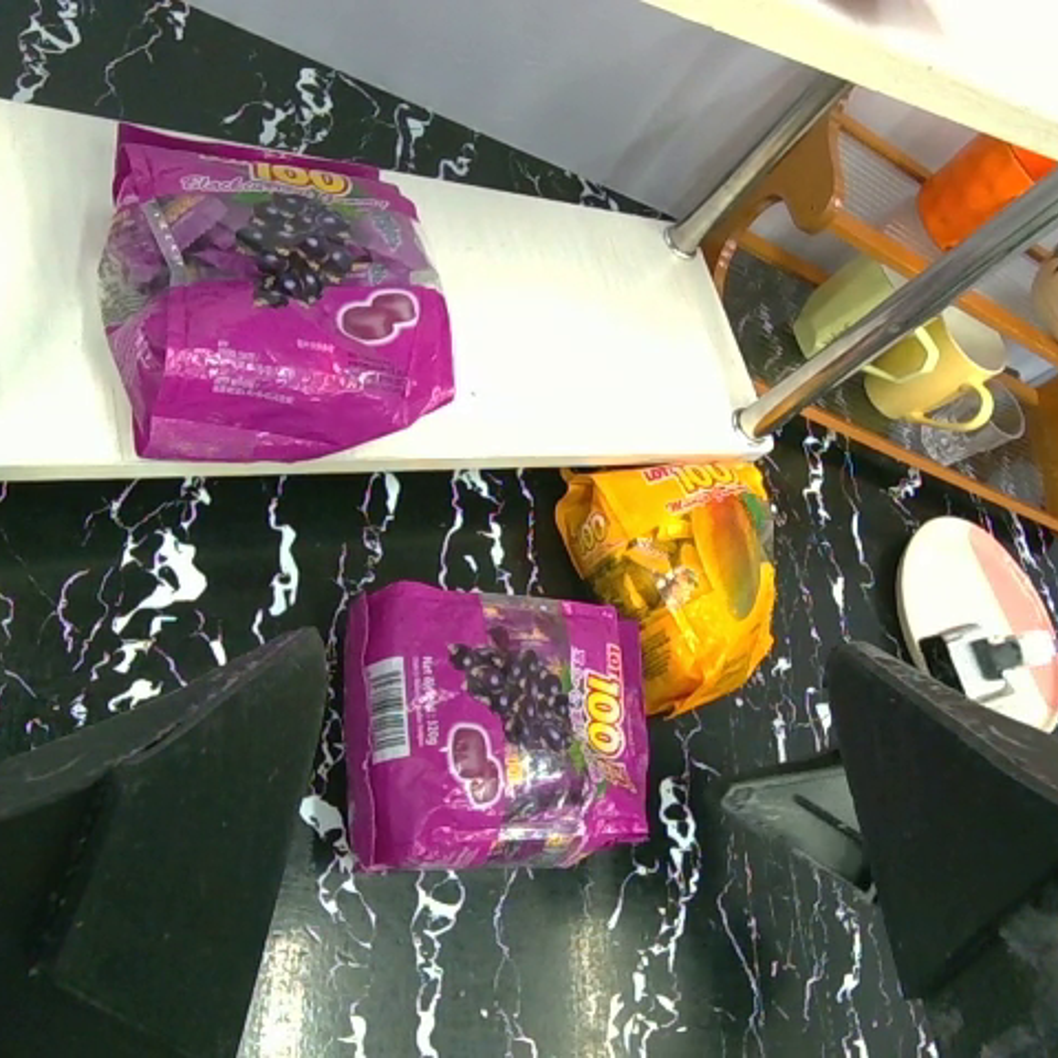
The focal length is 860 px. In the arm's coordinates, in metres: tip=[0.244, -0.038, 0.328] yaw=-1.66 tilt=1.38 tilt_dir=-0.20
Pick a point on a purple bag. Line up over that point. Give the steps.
Purple bag: at (492, 706)
Going straight down, the gripper lands at: (231, 852)
Gap right in the image ~ 0.096 m
Gap up in the image ~ 0.069 m
Image right, in the arm's axes = (cos(yaw), sin(yaw)) = (cos(-1.66), sin(-1.66)) = (-0.089, -0.996)
Image up, in the arm's axes = (-sin(yaw), cos(yaw)) = (0.996, -0.089)
Move = gap right * image right + gap up * image up = 0.096 * (-0.089, -0.996) + 0.069 * (0.996, -0.089) = (0.060, -0.102) m
Goal = tip + move = (0.244, -0.038) + (0.060, -0.102) = (0.304, -0.140) m
Length of the move = sqrt(0.060**2 + (-0.102)**2) = 0.118 m
Lined up to begin with (within 0.02 m)? 0.118 >= 0.02, so no
